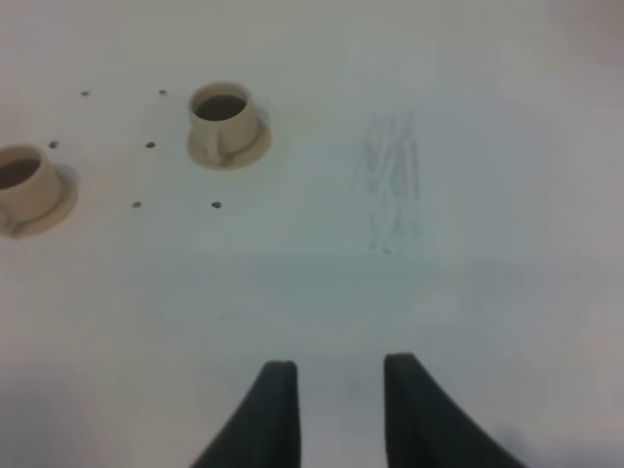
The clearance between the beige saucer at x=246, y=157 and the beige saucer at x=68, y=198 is 9.4 centimeters.
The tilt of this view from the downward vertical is 39 degrees.
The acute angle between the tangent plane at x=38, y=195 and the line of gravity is 2 degrees.
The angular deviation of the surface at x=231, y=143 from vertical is 1 degree.
